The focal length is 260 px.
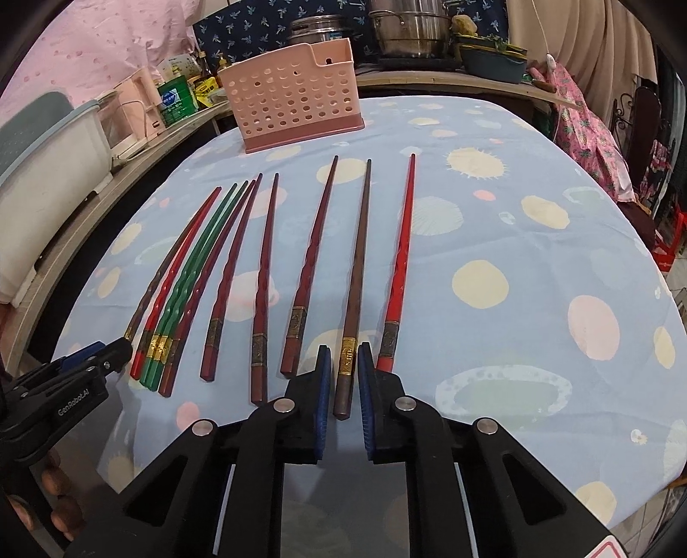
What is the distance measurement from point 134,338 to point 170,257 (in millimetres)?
89

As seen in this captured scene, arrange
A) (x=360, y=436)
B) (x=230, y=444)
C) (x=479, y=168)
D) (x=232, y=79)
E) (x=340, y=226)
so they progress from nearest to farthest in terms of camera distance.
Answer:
(x=230, y=444) → (x=360, y=436) → (x=340, y=226) → (x=479, y=168) → (x=232, y=79)

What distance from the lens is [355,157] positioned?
0.873ft

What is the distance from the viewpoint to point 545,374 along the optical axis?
0.332ft

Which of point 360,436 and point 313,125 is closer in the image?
point 360,436

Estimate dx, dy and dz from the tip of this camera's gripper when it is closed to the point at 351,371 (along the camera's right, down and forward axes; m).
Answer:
(0.002, 0.003, -0.007)

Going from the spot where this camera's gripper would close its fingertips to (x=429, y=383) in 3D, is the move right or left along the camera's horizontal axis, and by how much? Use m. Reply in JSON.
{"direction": "right", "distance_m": 0.038}

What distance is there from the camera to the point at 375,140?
0.291m

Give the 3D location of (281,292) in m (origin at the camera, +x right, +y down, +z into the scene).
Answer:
(-0.041, 0.002, 0.165)

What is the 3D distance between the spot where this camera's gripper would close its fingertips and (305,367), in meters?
0.022

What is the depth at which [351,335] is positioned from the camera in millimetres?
136

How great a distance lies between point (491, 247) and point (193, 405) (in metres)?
0.210

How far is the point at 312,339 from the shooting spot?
14.0 cm

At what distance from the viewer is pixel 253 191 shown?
0.255 metres

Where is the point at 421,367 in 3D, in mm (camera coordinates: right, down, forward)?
(36, 38, 120)

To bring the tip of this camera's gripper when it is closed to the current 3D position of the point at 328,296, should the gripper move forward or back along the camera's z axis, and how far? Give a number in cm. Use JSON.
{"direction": "forward", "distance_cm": 2.8}

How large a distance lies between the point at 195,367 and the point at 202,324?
3.2 cm

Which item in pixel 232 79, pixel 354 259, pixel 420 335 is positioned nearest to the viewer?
pixel 420 335

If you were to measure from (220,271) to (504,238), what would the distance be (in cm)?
21.1

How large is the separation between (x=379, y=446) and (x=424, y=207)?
17.4 centimetres

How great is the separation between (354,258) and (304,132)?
0.266 m

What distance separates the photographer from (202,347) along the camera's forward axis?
0.149 metres

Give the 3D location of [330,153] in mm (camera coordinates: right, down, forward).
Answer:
(-17, -159, 284)

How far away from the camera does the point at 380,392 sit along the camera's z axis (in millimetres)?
86

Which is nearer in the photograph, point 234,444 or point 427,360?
point 234,444

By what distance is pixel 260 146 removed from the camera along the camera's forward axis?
34.7 cm
